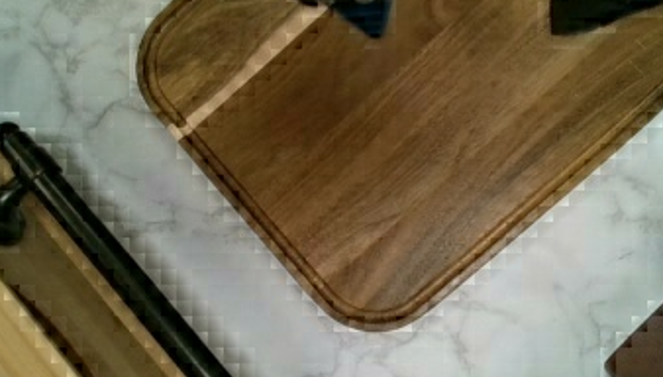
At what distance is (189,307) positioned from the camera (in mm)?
480

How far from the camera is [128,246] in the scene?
1.610ft

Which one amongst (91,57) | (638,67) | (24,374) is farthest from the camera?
(91,57)

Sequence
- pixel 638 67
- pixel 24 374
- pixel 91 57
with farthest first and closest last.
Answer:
pixel 91 57, pixel 638 67, pixel 24 374

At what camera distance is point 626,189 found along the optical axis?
1.456 feet

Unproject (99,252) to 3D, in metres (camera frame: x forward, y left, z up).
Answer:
(0.395, 0.149, -0.041)

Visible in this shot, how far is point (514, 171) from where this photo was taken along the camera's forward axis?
441 mm

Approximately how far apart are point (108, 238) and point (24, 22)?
23.4 cm

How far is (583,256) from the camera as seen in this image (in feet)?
1.462

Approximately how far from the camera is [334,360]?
1.513ft

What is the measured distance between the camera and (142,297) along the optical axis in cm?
39.0

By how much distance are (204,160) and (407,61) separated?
0.565ft

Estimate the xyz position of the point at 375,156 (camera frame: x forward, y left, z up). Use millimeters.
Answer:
(454, -33, 24)

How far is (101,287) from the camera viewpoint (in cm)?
46.3

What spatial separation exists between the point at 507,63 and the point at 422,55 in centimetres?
6.3

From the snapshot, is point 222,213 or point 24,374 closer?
point 24,374

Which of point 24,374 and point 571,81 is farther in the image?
point 571,81

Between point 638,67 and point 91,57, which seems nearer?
point 638,67

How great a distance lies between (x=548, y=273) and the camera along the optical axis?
1.469 ft

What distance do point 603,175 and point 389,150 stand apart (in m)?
0.160

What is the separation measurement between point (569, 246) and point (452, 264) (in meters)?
0.091

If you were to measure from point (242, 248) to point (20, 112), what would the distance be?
0.219 metres

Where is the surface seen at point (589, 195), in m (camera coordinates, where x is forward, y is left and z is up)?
(0.447, -0.193, -0.005)
